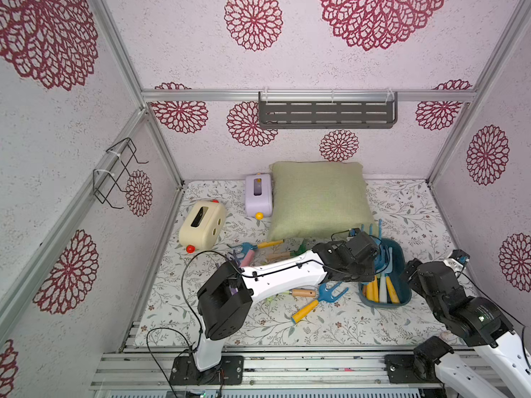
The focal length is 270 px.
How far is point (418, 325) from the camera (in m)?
0.84
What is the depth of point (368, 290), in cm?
86.9
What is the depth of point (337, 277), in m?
0.59
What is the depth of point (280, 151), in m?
1.17
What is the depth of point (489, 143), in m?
0.93
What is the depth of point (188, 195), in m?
1.19
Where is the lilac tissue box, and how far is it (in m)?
(259, 185), 1.085 m
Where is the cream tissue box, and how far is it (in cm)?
(203, 226), 95.9 cm
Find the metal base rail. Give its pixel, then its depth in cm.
(349, 372), 76.3 cm
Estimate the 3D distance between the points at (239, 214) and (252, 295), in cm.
68.3
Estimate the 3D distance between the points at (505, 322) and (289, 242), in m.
0.69
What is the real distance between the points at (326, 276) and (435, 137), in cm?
87.5
